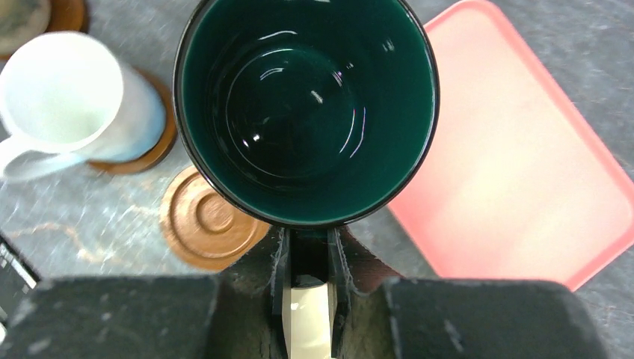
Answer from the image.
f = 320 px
### Is the point at 66,310 farther from the camera than the point at 357,62, or is it the other way around?
the point at 357,62

### Does the gap between the lens and the point at 428,208 exceed 16 cm? Yes or no?
yes

### At what distance from the camera does the point at 220,257 appear? Roughly is fine.
It's roughly 31 cm from the lens.

### Where along the depth axis is the point at 583,285, counting from the camera? Roughly is fine.
Approximately 33 cm.

### Estimate how far from the lens the point at 146,160 is. Roughly is fine.
That's 32 cm.

### If I'm looking through this camera, how far away is the point at 548,42? Roughly is fine.
That's 35 cm.

